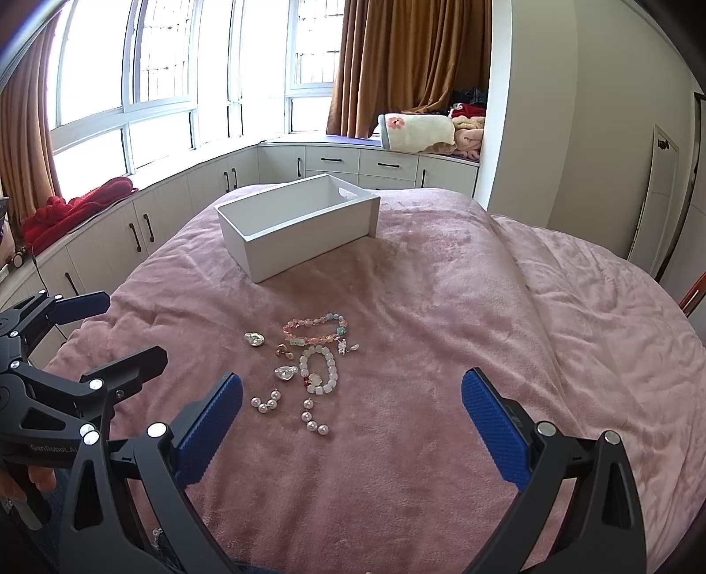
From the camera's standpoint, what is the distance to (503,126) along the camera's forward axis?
3.075 feet

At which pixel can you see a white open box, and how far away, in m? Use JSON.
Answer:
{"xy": [300, 225], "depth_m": 0.442}

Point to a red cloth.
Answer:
[75,208]

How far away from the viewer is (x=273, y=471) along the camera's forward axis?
0.23m

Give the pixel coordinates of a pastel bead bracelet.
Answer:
(316, 329)

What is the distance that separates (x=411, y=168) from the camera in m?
1.47

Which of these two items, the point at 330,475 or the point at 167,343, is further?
the point at 167,343

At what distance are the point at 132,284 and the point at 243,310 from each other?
0.29m

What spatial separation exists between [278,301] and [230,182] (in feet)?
4.34

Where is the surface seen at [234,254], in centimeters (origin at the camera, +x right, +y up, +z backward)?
(-22.8, 7.5, -48.4)

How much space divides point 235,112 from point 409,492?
108.72 inches

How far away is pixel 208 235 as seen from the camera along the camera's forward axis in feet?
1.87

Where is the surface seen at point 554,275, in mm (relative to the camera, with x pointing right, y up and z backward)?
(448, 40, -480)

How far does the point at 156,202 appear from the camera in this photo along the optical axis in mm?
887

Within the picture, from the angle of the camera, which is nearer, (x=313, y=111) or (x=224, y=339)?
(x=224, y=339)

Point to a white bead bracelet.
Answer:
(319, 370)

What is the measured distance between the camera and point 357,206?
509 mm

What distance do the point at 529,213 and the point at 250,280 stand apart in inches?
53.17

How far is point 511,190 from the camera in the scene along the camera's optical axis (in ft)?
3.62

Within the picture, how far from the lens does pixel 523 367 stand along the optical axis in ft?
0.89

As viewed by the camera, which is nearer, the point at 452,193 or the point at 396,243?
the point at 396,243
